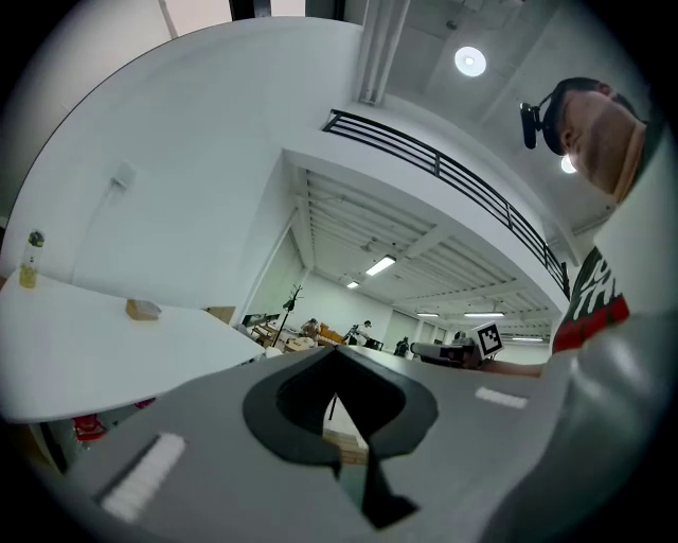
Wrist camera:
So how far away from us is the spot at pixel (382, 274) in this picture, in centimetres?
398.8
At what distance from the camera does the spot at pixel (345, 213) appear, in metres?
2.365
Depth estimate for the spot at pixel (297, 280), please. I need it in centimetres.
536.1
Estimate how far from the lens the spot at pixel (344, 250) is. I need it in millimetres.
3669
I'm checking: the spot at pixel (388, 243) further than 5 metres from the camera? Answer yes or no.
no
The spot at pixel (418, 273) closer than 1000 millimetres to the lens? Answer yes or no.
no
